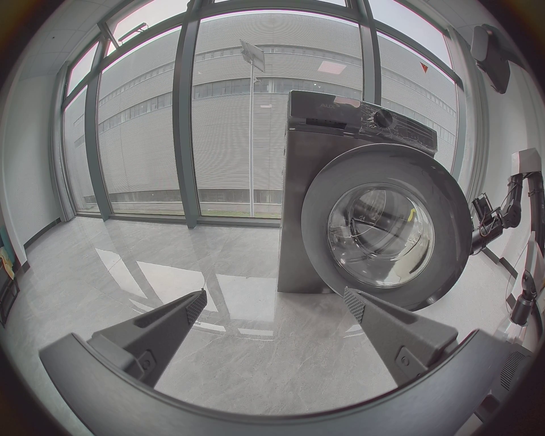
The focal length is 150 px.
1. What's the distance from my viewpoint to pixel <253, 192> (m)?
About 1.262 meters.
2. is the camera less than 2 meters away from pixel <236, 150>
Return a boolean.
True
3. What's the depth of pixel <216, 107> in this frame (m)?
About 0.952 meters.
